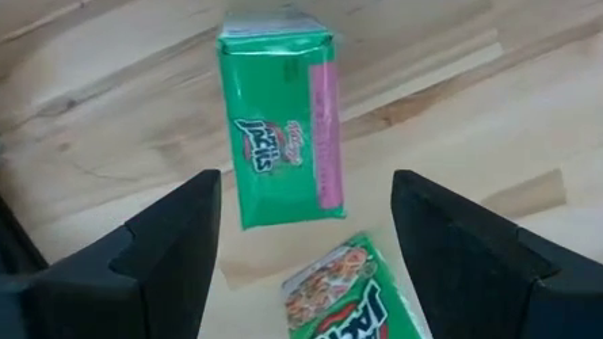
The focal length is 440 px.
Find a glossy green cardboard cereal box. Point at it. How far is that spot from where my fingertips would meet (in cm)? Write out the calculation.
Where the fingertips would meet: at (313, 191), depth: about 11.0 cm
Glossy green cardboard cereal box: at (277, 52), depth: about 14.1 cm
Forward = object depth - fingertip depth = 14.1 - 11.0 = 3.1 cm
Right of the fingertips: about -0.9 cm
Down from the fingertips: about -3.9 cm
Straight-line distance = sqrt(forward^2 + right^2 + down^2) = sqrt(3.1^2 + (-0.9)^2 + (-3.9)^2) = 5.1 cm
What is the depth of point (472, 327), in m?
0.072
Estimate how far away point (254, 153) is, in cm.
15.3
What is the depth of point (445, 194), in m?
0.091
